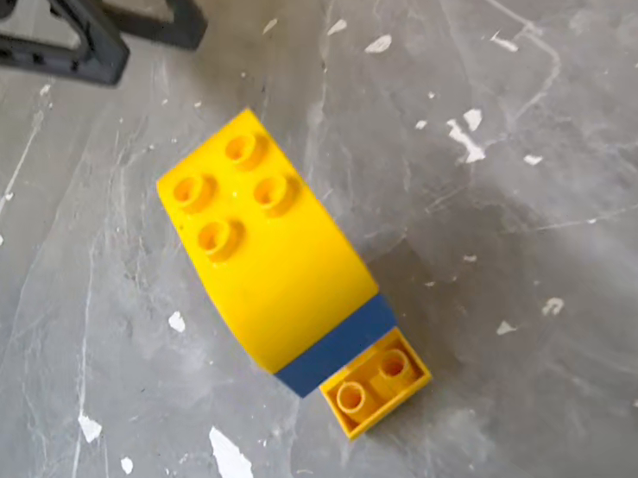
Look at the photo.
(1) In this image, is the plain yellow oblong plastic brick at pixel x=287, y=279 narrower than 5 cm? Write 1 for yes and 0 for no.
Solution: 1
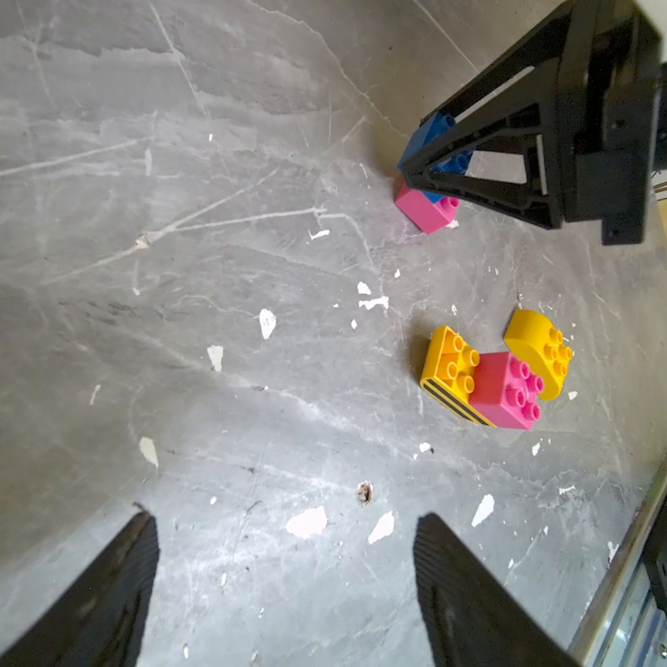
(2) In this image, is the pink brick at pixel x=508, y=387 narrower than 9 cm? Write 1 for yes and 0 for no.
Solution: 1
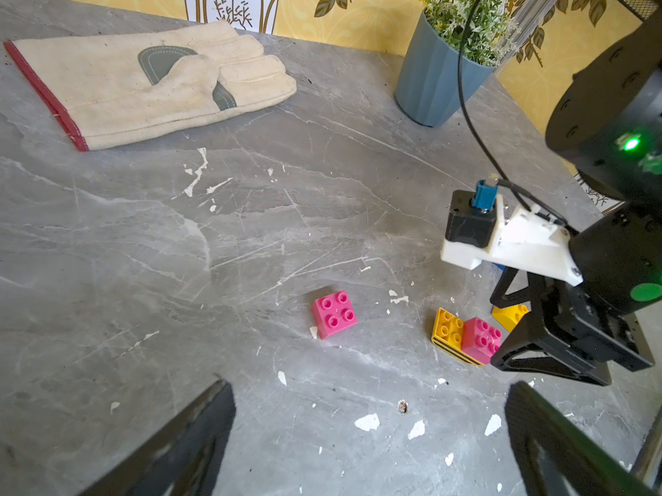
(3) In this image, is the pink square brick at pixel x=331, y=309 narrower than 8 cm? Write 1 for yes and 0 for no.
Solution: 1
